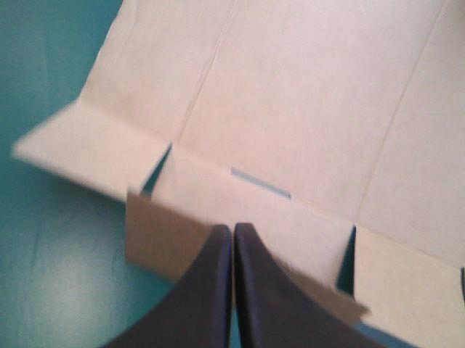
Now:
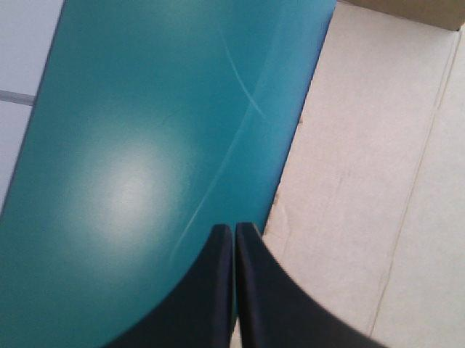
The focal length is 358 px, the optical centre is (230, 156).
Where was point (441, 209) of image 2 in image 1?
[222, 197]
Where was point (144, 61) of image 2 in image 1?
out of view
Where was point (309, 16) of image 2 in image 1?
[67, 80]
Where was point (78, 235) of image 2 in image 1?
out of view
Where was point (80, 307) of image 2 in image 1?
out of view
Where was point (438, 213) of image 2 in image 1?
[221, 201]
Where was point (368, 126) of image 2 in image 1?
[145, 152]
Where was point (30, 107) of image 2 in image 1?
out of view
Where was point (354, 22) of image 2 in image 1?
[106, 74]
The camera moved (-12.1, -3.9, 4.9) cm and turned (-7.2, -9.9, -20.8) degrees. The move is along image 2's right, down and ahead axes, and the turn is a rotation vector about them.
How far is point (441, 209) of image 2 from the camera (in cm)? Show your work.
Match in image 1: (222, 197)
Lens distortion: small
Corrected for the turn = (222, 197) rotated by (7.2, 9.9, 20.8) degrees = (277, 159)
Shift in x = 277 − 441 = -164 px
Pixels from centre = 277 − 230 = 47 px
Depth = (focal length × move right − pixels from centre × move ahead) / shift = (358 × (-12.1) − 47 × 4.9) / (-164) = (-4331.8 − 230.3) / (-164) = -4562.1 / (-164) = 27.8 cm
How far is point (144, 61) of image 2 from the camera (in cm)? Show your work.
Match in image 1: out of view, so can't triangulate
Depth by eye ≈ 31.9 cm
